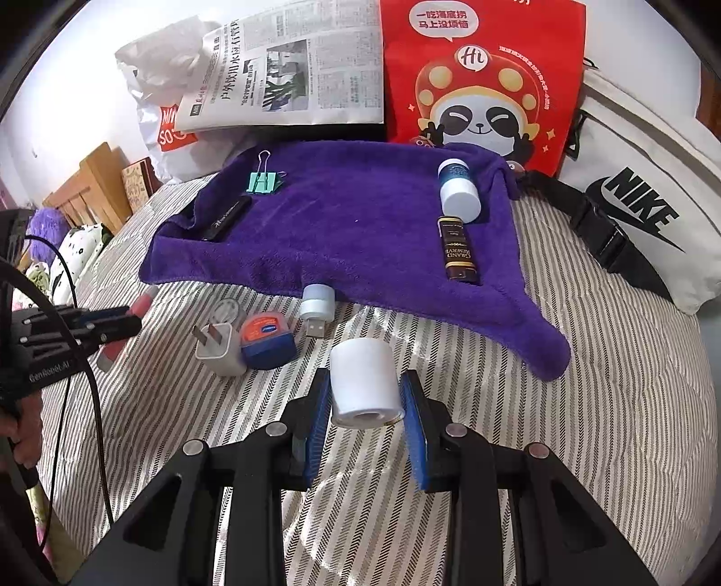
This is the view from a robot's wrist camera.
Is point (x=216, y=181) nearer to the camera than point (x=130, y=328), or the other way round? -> point (x=130, y=328)
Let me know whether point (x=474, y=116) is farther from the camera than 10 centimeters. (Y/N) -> Y
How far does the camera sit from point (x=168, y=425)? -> about 15.0 centimeters
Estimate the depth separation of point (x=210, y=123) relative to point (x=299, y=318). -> about 4.9 centimeters
